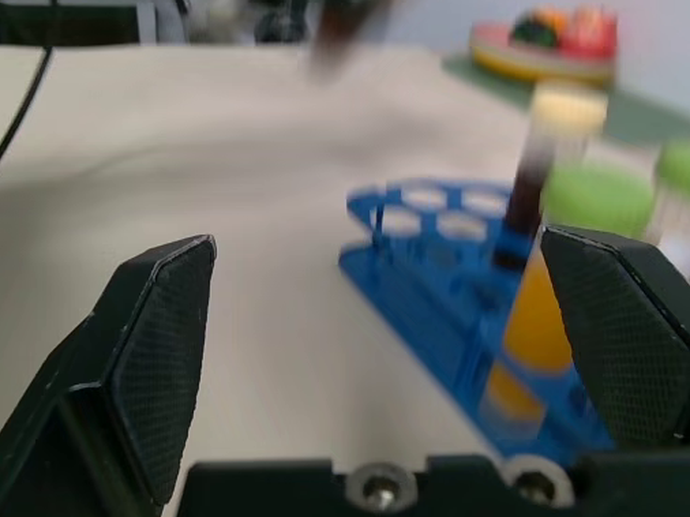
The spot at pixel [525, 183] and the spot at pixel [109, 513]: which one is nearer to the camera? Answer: The spot at pixel [109, 513]
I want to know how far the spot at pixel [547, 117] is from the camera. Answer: Around 241 mm
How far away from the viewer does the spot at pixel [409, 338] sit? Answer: Around 267 mm
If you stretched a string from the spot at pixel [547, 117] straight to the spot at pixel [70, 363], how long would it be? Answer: Around 231 mm
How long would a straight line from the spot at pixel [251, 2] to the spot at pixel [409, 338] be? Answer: Around 186 mm
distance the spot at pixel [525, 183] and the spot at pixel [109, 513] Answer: Around 243 mm
